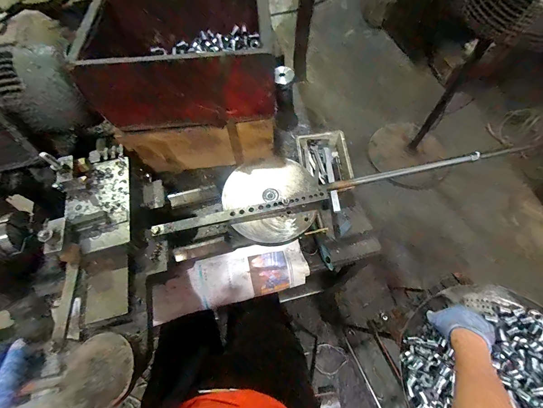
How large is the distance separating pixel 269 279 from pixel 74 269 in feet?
1.19

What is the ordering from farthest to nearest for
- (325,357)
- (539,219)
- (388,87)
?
(388,87), (539,219), (325,357)

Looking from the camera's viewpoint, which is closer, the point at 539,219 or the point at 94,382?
the point at 94,382

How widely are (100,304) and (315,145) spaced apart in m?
0.60

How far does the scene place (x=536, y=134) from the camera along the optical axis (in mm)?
1427

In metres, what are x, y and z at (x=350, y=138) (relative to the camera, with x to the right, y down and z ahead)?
(0.544, -0.451, 1.786)

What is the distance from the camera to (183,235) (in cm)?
49.9

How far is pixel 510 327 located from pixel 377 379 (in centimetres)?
73.0

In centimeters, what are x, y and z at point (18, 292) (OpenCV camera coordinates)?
(-48.1, 16.8, 49.5)

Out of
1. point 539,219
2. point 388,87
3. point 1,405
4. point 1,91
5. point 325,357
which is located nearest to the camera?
point 1,405

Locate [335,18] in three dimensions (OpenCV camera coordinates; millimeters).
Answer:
(509, -1460, 2059)

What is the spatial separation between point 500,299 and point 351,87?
154.7 centimetres

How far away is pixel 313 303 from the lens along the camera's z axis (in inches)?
46.41

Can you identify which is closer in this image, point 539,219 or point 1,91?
point 1,91

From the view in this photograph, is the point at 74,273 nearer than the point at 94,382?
No

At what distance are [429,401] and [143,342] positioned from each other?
1.739ft

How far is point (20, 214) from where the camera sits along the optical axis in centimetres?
40.9

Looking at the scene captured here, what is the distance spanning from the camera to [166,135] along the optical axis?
23.49 inches

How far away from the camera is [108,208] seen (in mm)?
462

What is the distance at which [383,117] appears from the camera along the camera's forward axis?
1.64m

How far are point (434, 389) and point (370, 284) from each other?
742mm

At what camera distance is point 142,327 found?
0.42 meters

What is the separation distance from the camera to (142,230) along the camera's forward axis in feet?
1.62
